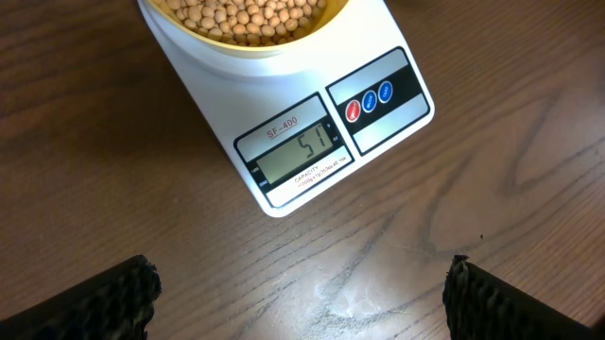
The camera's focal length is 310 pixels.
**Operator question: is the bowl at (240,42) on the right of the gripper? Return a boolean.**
false

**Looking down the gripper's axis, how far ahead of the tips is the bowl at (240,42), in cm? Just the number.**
11.5

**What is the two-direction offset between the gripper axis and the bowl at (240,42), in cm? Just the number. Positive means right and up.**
-3.6, 6.1

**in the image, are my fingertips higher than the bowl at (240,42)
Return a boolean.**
false

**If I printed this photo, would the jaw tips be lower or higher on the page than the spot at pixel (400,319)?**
higher

